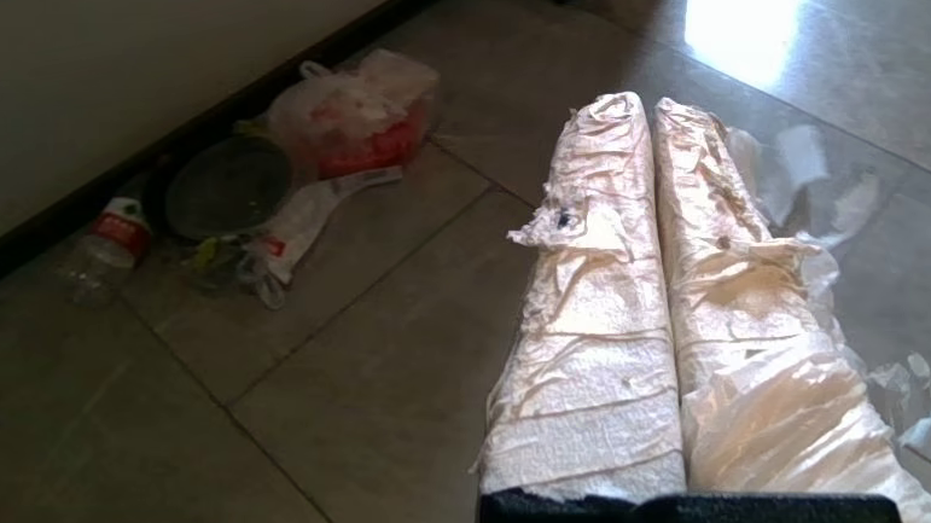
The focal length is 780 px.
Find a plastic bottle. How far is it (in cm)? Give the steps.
Pixel: (111, 249)
Opposite edges: (73, 302), (142, 205)
Size in the image = √((142 - 73)² + (302 - 205)²) = 119 px
True size ≈ 13.2 cm
Depth = focal length · true size / size in the image = 780 · 13.2 / 119 = 86.5 cm
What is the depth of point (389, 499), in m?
0.736
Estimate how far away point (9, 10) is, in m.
0.814
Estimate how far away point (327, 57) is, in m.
1.177
